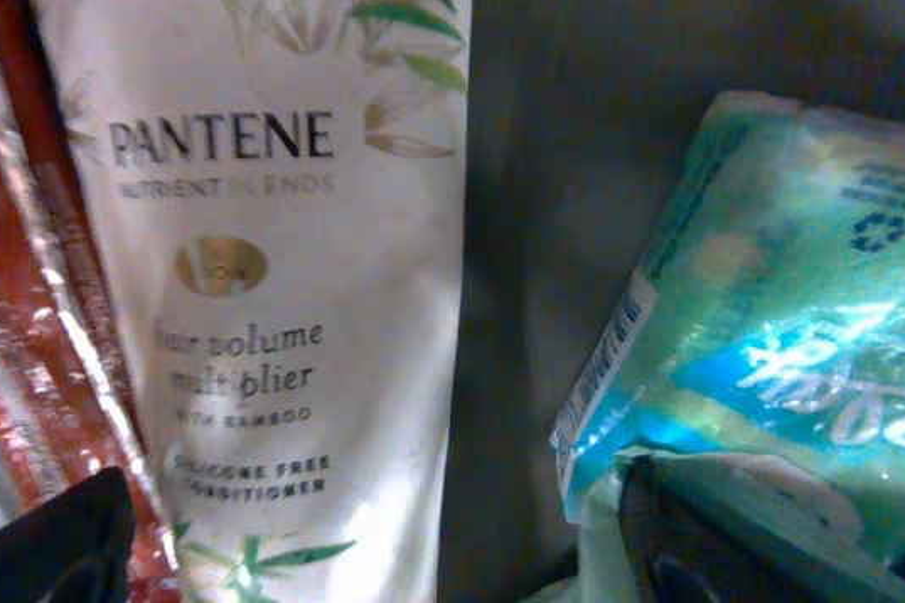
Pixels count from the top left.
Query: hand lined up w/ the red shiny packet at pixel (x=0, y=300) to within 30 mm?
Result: No.
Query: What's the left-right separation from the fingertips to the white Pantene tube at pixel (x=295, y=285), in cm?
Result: 1.1 cm left or so.
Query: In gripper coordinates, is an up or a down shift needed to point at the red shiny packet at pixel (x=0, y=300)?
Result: It's up.
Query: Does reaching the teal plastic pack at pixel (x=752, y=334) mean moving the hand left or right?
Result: Right!
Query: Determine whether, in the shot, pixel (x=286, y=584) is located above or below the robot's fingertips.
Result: In the shot, pixel (x=286, y=584) is below the robot's fingertips.
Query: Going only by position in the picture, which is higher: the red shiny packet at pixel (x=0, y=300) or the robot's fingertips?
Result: In the picture, the red shiny packet at pixel (x=0, y=300) appears higher than the robot's fingertips.
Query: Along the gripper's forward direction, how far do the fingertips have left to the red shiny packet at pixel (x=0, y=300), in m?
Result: Looks like 0.014 m.
